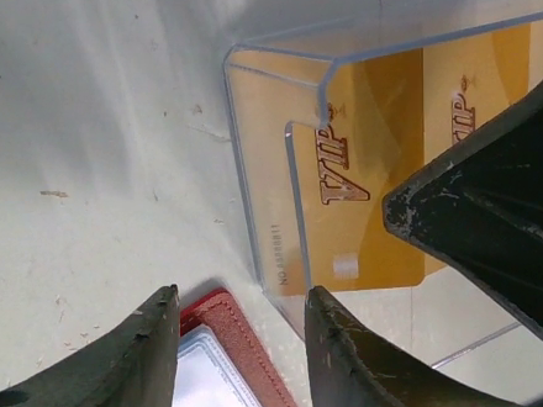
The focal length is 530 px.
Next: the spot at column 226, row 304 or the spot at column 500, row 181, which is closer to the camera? The spot at column 500, row 181 is closer to the camera.
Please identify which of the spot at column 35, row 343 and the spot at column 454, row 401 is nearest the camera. It's the spot at column 454, row 401.
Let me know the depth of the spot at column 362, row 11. Its depth is about 179 millimeters.
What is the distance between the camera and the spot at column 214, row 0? 157 millimeters from the camera.
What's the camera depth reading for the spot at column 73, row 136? 151 millimeters, roughly.
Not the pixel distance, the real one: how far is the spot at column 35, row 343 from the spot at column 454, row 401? Estimated: 140 millimeters.
